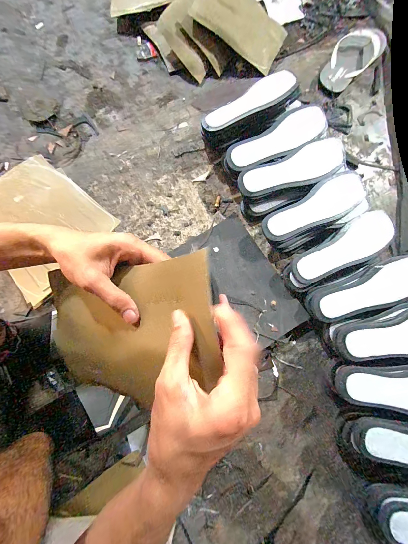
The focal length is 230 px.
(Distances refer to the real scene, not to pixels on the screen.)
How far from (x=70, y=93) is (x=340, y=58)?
0.757m

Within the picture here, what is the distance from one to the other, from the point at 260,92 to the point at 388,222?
40.8 cm

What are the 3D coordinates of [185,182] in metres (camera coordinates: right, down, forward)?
(-0.048, -0.227, 0.595)

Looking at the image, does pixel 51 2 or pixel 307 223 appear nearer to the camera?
pixel 307 223

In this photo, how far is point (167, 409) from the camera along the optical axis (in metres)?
0.175

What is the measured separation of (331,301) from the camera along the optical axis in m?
0.482

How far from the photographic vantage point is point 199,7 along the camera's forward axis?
641 mm

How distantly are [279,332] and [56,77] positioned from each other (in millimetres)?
932

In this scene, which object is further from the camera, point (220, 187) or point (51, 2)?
point (51, 2)

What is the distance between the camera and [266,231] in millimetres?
519

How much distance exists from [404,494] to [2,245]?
72.0cm

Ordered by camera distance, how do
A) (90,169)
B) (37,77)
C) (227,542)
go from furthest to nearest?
1. (37,77)
2. (90,169)
3. (227,542)

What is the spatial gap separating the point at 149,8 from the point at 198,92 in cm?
27.8

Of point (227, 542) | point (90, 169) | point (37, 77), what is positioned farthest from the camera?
point (37, 77)

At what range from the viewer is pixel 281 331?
0.503 m

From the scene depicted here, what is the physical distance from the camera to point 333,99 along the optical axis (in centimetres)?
63.1

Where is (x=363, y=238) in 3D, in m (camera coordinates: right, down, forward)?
(0.344, -0.072, 0.505)

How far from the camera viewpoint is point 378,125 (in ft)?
2.054

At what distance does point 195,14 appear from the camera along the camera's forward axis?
65.0 cm

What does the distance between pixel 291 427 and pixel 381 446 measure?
0.152m

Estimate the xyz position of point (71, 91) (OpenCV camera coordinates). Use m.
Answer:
(-0.389, -0.528, 0.688)

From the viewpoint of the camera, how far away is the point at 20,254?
0.877ft
